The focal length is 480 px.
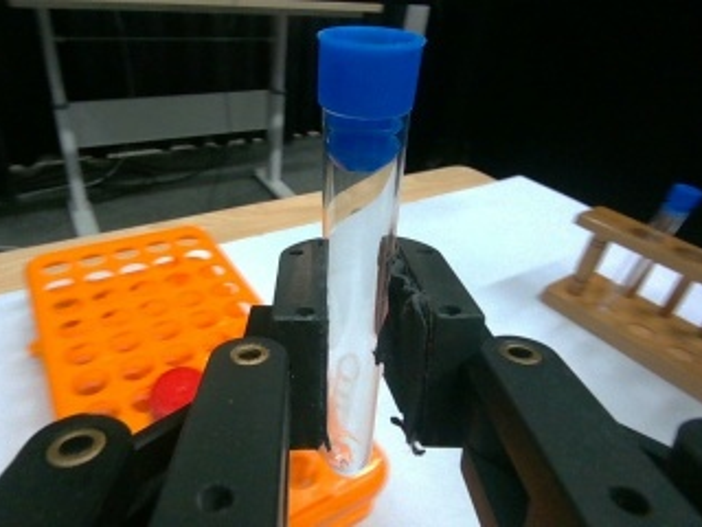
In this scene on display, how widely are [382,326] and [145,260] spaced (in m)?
0.272

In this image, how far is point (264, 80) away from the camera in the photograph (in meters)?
2.105

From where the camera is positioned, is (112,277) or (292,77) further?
(292,77)

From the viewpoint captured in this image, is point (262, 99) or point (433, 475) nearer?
point (433, 475)

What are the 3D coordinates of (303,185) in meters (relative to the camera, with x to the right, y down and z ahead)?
(-0.205, -0.332, 2.029)

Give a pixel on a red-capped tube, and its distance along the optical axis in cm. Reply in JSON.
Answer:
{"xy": [174, 389], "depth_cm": 21.7}

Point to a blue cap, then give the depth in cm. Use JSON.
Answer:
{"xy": [369, 75], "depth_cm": 6.1}

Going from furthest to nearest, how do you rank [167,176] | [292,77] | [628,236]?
[292,77]
[167,176]
[628,236]

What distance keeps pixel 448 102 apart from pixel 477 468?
1488 millimetres

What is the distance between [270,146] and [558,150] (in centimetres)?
106.6

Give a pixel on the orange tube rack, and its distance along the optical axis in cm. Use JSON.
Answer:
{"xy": [119, 315], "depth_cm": 27.2}

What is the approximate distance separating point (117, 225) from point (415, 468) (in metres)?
1.571

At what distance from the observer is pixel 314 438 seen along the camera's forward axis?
0.295 feet

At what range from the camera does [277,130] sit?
71.37 inches

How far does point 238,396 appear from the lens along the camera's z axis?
61mm

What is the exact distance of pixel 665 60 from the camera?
0.953m

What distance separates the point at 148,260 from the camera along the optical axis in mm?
318

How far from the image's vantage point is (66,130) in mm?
1411

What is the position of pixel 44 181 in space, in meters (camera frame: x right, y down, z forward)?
(-1.204, -0.324, 1.773)

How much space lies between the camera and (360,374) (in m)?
0.092
